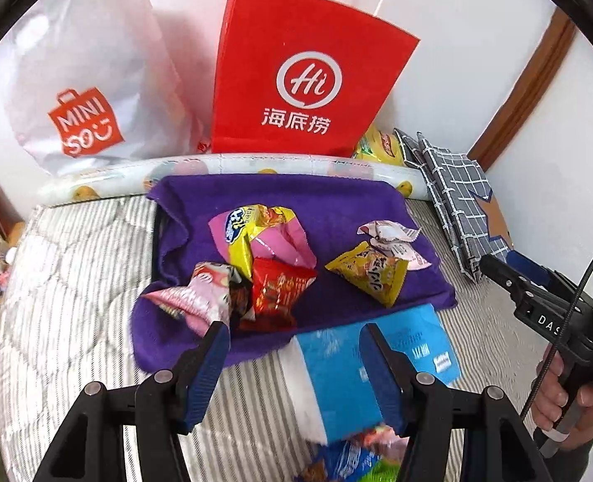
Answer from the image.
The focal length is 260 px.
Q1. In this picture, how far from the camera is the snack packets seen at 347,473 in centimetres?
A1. 13.6 cm

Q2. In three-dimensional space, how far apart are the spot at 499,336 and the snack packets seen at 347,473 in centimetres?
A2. 34.7 cm

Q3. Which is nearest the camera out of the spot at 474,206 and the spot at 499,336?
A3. the spot at 499,336

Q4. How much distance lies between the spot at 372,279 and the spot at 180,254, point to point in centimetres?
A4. 20.4 cm

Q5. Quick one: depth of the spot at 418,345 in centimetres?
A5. 19.4 cm

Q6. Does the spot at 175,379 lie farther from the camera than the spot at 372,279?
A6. no

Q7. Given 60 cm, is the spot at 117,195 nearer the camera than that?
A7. yes

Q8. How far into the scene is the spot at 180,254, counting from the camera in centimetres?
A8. 24.8 cm

